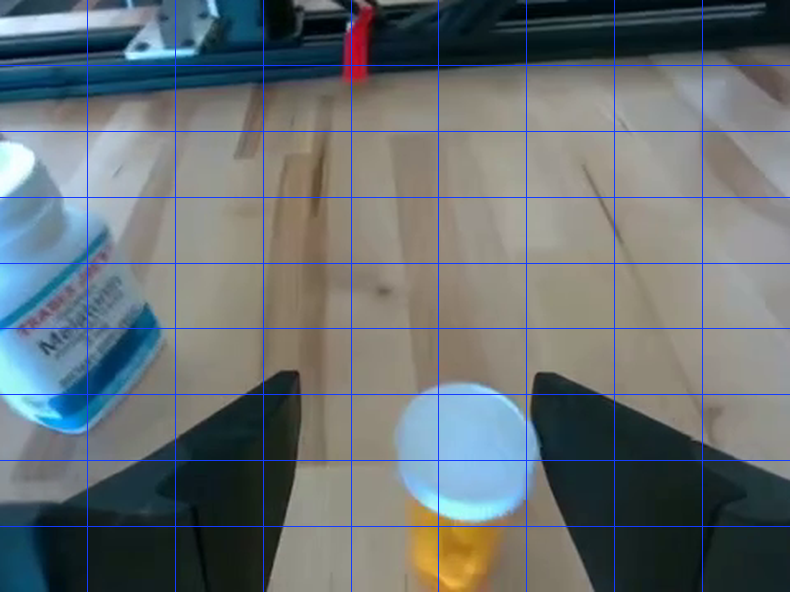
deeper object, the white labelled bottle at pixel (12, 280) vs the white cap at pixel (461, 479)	the white labelled bottle
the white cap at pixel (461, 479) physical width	0.025 metres
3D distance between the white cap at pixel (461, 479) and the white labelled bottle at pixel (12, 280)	0.124 metres
